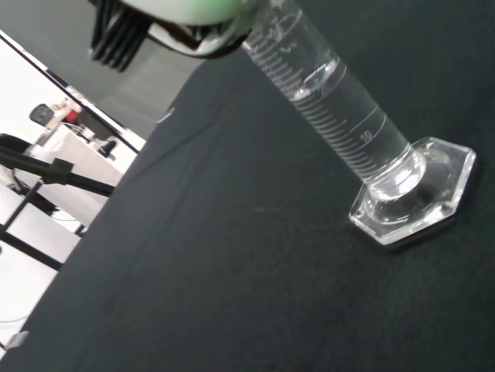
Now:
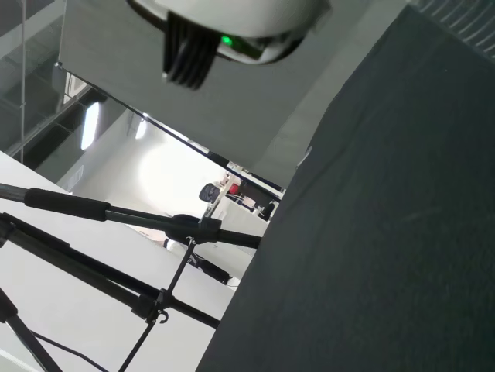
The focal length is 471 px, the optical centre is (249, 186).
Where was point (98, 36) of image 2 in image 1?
out of view
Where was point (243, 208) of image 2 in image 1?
[81, 140]
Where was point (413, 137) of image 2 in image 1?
[267, 141]
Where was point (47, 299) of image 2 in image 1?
out of view
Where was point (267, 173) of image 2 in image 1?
[116, 111]
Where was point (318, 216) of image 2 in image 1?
[177, 184]
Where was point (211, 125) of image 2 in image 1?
[60, 48]
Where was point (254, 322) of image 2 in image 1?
[105, 270]
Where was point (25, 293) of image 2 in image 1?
out of view
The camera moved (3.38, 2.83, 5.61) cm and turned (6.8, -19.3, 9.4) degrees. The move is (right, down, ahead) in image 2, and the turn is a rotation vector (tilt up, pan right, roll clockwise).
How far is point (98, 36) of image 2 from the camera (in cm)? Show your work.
In image 1: out of view, so can't triangulate
Depth by eye ≈ 197.8 cm
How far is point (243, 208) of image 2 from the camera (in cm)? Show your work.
In image 1: (81, 140)
Lens distortion: small
Without the rotation = (81, 140) rotated by (-6.8, 19.3, -9.4) degrees = (246, 211)
Disparity in x = 246 - 243 = 3 px, too small to triangulate
Depth by eye ≈ 262.9 cm
